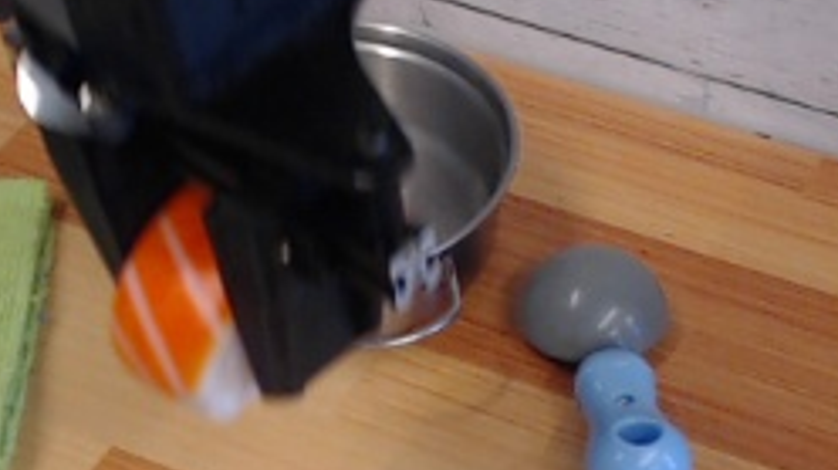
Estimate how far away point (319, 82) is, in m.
0.322
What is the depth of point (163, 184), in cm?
37.6
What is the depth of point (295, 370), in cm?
35.6
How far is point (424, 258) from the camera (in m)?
0.328
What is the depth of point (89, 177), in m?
0.361
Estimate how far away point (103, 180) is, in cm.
36.4
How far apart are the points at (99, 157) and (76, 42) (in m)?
0.029
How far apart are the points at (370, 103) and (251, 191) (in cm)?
2.6
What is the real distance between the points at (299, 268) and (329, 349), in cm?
3.5
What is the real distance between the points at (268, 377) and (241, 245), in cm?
3.7
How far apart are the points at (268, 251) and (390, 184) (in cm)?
2.6
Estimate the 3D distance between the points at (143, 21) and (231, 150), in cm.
3.3
